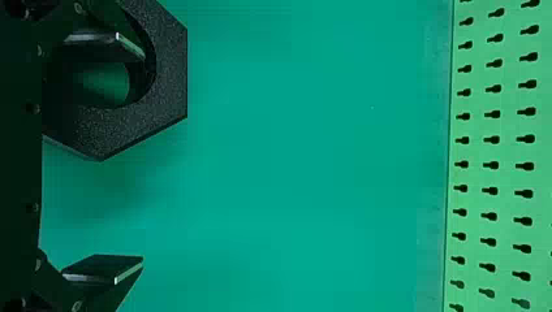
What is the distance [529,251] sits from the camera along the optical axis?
20.00 inches

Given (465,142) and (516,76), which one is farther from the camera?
(465,142)

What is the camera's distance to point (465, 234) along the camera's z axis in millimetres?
579

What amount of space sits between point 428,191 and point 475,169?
0.101m

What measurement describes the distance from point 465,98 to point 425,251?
0.329 m

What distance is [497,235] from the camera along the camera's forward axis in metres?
0.532

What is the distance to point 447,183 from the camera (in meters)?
0.603

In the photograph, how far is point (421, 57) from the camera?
547 mm

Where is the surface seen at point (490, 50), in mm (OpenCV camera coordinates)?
(421, -216, 550)

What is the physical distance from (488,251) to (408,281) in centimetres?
16.5

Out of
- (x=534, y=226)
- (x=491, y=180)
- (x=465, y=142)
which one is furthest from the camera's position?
(x=465, y=142)

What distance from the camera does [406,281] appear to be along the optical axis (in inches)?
21.88

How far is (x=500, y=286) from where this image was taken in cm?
52.7

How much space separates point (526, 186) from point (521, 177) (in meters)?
0.018

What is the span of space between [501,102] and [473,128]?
66mm

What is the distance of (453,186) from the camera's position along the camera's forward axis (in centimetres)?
59.5

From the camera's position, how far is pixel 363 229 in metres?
0.498

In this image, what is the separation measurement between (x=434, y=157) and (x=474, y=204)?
0.122 m

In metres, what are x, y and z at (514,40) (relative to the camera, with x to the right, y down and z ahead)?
(0.447, -0.222, 0.523)

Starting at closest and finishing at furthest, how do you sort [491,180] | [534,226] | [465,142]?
1. [534,226]
2. [491,180]
3. [465,142]

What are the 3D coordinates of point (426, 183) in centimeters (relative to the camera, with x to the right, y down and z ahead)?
(30.3, 5.2, 56.9)

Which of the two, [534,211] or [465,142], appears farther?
[465,142]
